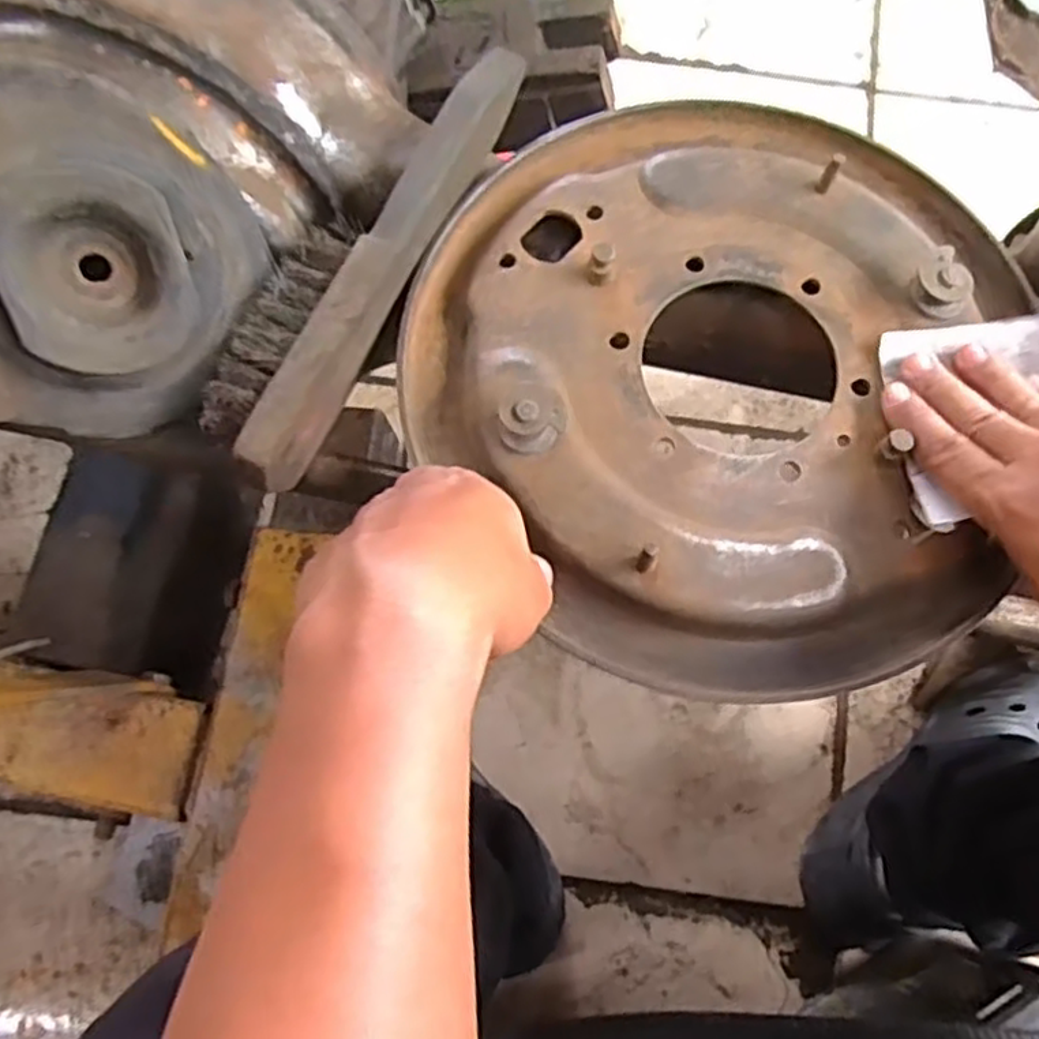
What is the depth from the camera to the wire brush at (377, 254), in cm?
39.3
